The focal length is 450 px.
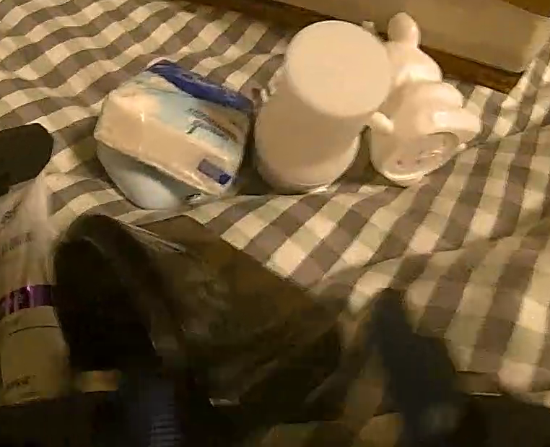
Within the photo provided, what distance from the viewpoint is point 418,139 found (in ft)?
0.561

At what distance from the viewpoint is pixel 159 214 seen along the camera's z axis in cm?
17.0

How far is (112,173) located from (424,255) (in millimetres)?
127

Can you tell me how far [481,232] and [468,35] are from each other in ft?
0.322

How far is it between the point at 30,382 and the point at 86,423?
4.6cm

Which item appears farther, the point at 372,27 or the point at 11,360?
the point at 372,27

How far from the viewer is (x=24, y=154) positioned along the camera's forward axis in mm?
125

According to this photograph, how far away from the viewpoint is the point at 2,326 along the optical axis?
114 mm

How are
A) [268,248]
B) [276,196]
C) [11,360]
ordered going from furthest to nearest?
[276,196] > [268,248] > [11,360]

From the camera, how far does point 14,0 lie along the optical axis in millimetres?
191

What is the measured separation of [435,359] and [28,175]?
0.426ft

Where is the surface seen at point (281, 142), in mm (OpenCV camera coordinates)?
(2, -29, 161)

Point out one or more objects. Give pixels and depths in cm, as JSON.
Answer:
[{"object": "blue-and-white tissue pack", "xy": [174, 131], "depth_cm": 15.0}, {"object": "white cylinder", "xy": [325, 109], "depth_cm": 12.2}, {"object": "white figurine", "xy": [415, 102], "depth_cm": 17.1}]

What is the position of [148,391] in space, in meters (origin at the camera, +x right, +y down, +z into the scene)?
(-0.025, 0.034, 0.082)

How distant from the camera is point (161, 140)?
0.151 meters

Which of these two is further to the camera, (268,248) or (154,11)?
(154,11)

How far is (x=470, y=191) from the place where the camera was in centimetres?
18.1

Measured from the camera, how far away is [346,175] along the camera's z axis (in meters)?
0.196
